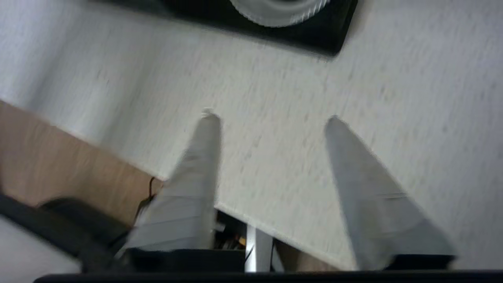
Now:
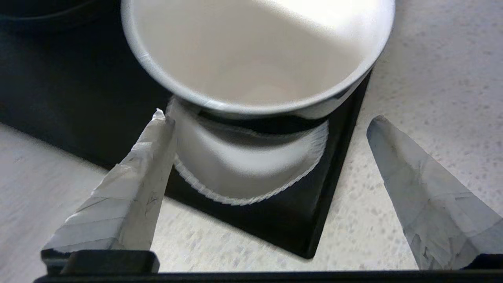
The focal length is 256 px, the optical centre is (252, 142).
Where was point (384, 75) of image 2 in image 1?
out of view
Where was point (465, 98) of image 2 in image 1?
out of view
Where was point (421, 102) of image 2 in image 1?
out of view
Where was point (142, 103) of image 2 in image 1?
out of view
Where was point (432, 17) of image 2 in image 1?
out of view
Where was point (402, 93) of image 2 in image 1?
out of view
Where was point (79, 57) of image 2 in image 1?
out of view
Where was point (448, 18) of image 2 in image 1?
out of view
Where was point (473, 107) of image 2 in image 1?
out of view
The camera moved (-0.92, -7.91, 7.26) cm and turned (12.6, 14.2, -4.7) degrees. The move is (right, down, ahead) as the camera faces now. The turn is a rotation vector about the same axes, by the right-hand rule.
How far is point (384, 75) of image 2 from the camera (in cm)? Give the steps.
In image 1: out of view, so can't triangulate
Estimated depth: about 17.8 cm
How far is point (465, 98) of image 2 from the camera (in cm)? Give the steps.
In image 1: out of view, so can't triangulate
Estimated depth: about 17.0 cm
